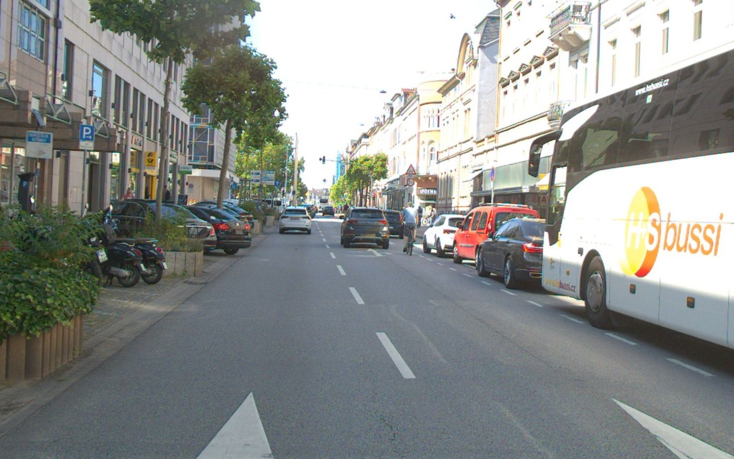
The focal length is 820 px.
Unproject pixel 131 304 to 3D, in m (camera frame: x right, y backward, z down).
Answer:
(-3.64, -12.78, 1.11)

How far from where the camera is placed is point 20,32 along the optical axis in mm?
30580

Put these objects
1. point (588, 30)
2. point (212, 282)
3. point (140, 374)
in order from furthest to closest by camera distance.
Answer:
point (588, 30) > point (212, 282) > point (140, 374)

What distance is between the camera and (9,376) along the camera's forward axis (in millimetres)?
7055

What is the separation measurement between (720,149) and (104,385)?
6.52 m

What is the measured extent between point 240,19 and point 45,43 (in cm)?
1976

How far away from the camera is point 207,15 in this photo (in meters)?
17.4

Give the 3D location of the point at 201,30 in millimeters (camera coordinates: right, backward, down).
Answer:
(-3573, -17660, -4104)

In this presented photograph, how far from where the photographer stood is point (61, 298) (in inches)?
291

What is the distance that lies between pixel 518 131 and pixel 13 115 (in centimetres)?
3117

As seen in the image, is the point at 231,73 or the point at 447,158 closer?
the point at 231,73

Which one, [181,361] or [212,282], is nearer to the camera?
[181,361]

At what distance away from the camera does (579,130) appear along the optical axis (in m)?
13.3

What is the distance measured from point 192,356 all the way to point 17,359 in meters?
1.94

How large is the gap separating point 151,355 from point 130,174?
45328 millimetres

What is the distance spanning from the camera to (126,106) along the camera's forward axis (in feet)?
168

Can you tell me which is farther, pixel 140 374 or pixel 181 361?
pixel 181 361

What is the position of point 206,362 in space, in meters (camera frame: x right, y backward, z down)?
(-1.62, -8.32, 1.28)

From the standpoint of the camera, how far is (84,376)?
739 centimetres

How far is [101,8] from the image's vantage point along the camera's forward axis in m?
17.2

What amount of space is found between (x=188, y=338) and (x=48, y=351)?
2.48m

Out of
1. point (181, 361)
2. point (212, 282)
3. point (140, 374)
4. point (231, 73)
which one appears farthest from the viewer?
point (231, 73)

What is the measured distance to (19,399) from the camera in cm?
677
